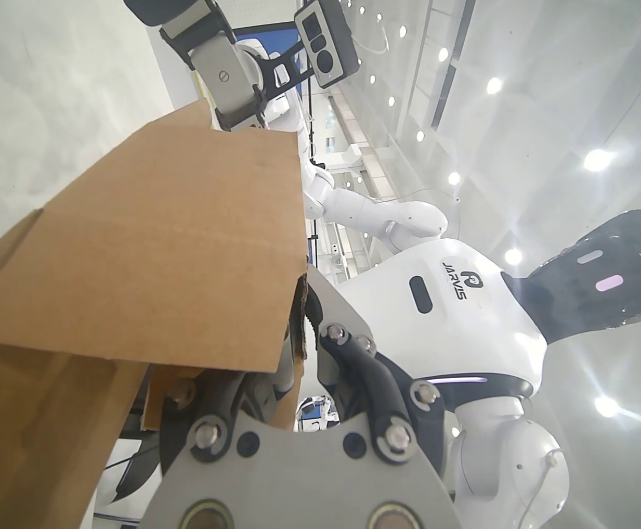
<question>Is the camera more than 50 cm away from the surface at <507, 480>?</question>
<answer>No.</answer>
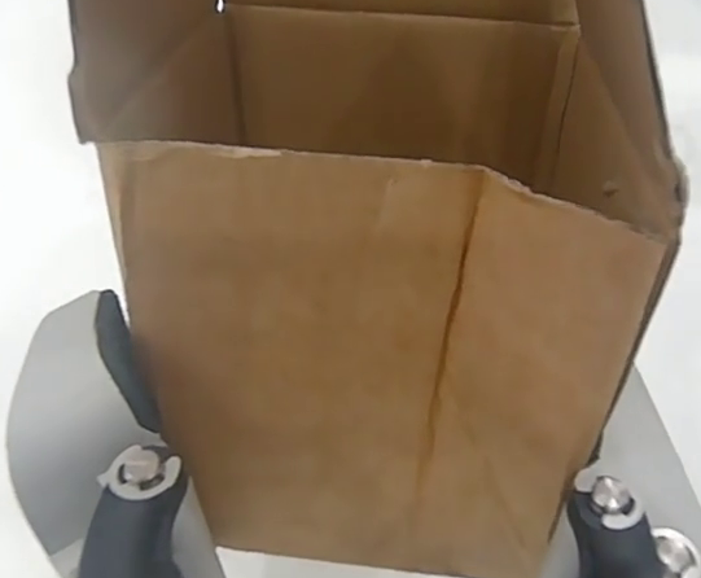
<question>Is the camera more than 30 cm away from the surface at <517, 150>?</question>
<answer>No.</answer>
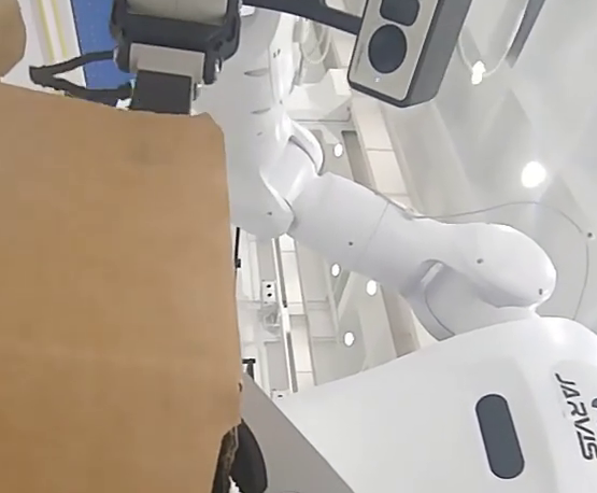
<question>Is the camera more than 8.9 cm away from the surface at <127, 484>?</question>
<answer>No.</answer>
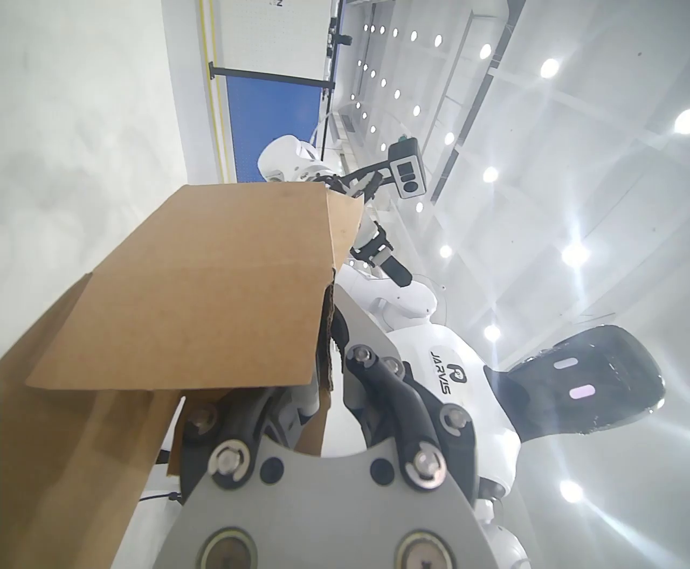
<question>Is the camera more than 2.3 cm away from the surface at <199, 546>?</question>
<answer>Yes.</answer>
